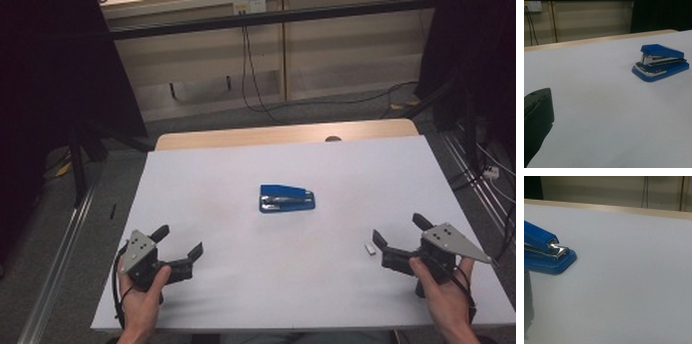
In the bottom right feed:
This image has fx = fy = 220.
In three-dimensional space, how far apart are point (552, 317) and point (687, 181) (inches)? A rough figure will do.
55 in
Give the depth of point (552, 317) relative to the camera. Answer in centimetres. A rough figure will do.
21 cm
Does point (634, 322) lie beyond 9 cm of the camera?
yes
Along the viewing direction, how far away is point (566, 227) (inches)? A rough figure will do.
16 in
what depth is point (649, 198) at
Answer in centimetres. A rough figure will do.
151 cm
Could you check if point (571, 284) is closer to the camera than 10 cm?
no
